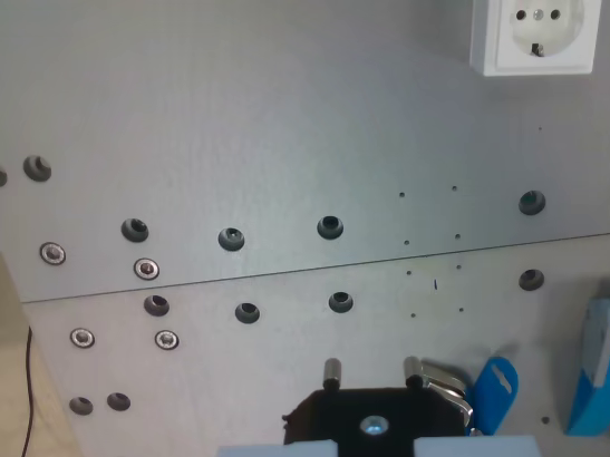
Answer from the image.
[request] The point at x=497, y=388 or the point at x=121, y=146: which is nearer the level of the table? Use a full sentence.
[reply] Of the point at x=497, y=388 and the point at x=121, y=146, the point at x=121, y=146 is lower.
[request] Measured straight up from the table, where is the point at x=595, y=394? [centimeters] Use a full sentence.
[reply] The point at x=595, y=394 is 3.3 cm above the table.
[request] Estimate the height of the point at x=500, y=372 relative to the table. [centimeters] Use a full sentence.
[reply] The point at x=500, y=372 is 1.7 cm above the table.
